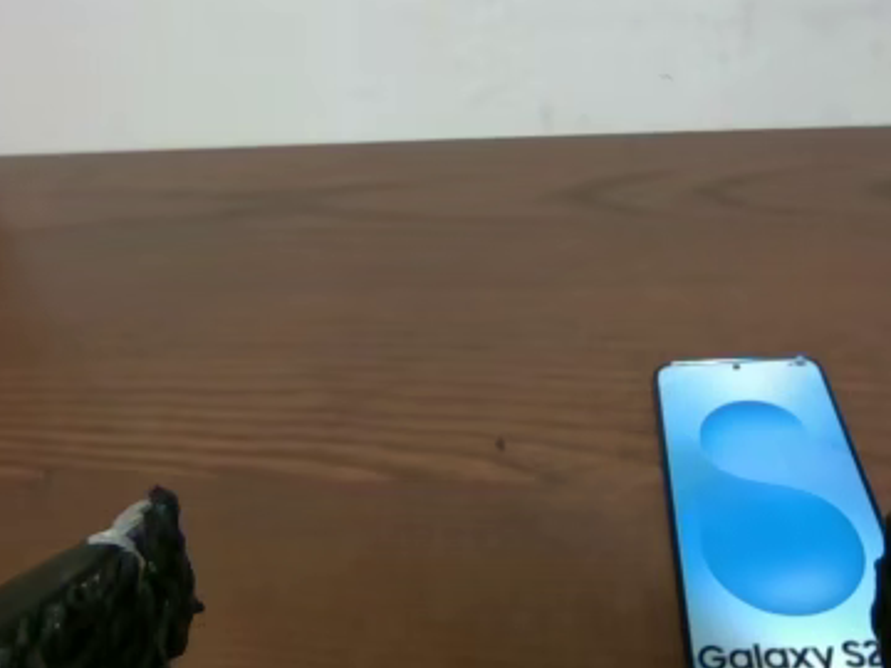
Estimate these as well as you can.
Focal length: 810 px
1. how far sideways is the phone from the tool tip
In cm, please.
8.4 centimeters to the right
